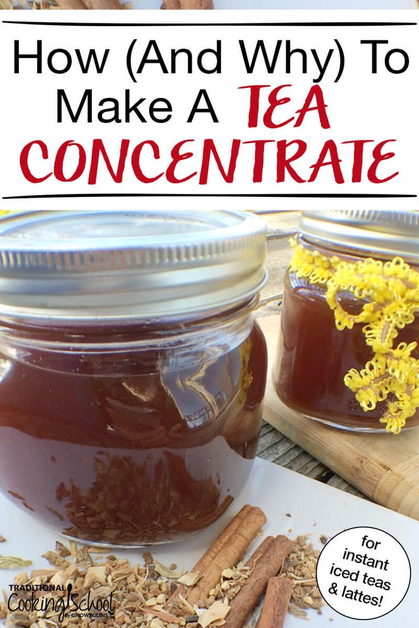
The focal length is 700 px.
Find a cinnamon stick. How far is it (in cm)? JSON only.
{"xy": [228, 554], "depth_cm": 25.1}
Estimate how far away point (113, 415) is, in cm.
22.7
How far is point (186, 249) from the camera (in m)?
0.224
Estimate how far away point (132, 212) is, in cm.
28.5
